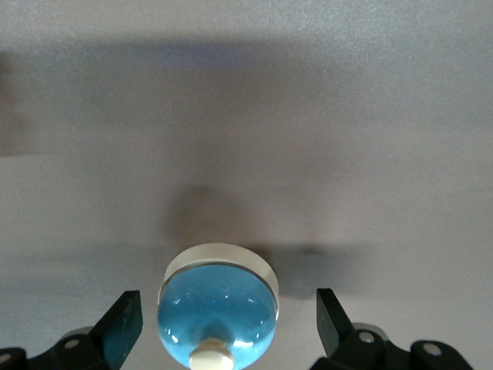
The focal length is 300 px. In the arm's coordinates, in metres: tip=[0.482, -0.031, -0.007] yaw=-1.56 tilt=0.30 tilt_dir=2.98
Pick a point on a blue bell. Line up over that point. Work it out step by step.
Blue bell: at (219, 316)
Going straight down, the gripper lands at: (228, 294)
Offset right in the picture: about 0.000 m
Offset up in the picture: about 0.019 m, after correcting for the viewing angle (in raw pixels, the point is below the landing spot)
Picture right, in the arm's axes = (cos(yaw), sin(yaw)) = (cos(-1.56), sin(-1.56)) = (0.011, -1.000)
Picture up, in the arm's axes = (-sin(yaw), cos(yaw)) = (1.000, 0.011)
Move = offset right * picture right + offset up * picture up = 0.000 * (0.011, -1.000) + 0.019 * (1.000, 0.011) = (0.019, 0.000) m
New position = tip + move = (0.482, -0.031) + (0.019, 0.000) = (0.501, -0.031) m
Length of the move = sqrt(0.019^2 + 0.000^2) = 0.019 m
Lined up to begin with (within 0.02 m)? 0.019 < 0.02, so yes
